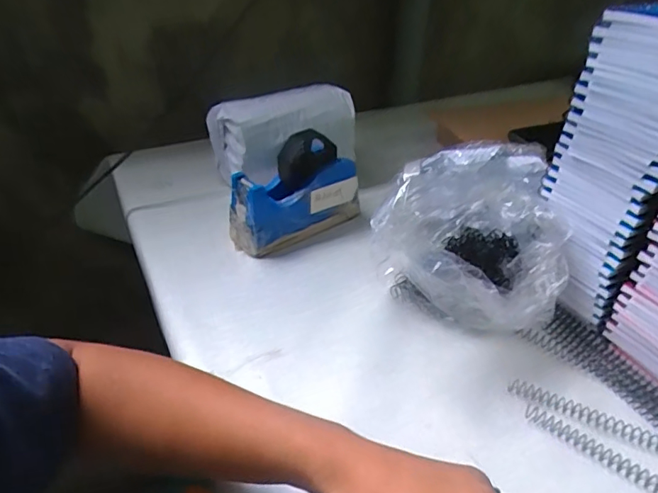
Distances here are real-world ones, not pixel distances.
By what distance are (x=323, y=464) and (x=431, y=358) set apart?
22.3 cm

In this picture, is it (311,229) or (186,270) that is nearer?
(186,270)

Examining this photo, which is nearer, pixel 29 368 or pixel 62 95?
pixel 29 368

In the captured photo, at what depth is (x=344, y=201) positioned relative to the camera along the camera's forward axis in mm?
623

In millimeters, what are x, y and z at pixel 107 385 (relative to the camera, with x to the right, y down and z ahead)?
(-137, 86, 309)

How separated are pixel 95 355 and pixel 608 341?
44.4 centimetres

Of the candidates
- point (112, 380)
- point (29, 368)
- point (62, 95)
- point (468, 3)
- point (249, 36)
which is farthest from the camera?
point (468, 3)

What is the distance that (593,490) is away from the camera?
1.215 feet

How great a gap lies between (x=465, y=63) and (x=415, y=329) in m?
0.833

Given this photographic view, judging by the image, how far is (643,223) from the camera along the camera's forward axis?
1.322 feet

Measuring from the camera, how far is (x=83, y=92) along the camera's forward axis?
0.780m

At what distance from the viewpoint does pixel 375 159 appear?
777 millimetres

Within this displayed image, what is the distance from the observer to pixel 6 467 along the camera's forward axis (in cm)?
22.7

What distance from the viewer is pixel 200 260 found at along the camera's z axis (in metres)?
0.567

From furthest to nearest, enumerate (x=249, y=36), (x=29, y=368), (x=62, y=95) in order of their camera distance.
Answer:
(x=62, y=95) → (x=249, y=36) → (x=29, y=368)

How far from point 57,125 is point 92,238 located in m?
0.205

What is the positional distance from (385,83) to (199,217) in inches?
22.82

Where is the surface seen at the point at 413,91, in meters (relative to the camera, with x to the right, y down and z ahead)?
(0.186, -0.342, 1.095)

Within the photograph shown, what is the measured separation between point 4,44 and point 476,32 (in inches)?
35.12

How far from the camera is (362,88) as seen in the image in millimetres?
1020

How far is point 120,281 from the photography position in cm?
97.9

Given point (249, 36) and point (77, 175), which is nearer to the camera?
point (249, 36)

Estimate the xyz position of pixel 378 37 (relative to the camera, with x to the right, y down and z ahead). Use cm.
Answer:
(9.5, -40.4, 96.2)
